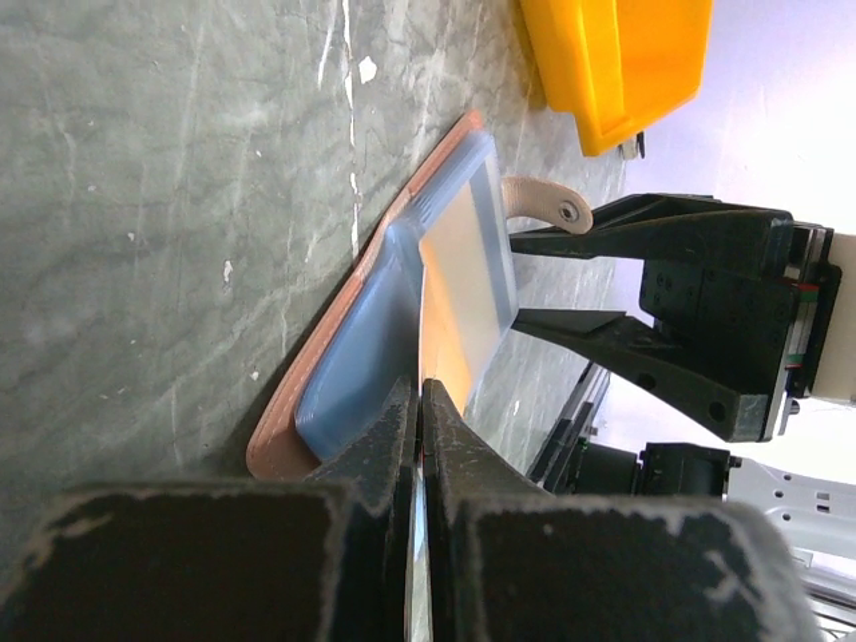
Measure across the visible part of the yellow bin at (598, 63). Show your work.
True size: about 8.7 cm
Opposite edges: (542, 78), (701, 78)
Apparent size = 701 - 542 = 159 px
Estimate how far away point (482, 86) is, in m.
0.217
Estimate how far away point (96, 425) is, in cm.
9.1
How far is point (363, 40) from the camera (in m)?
0.142
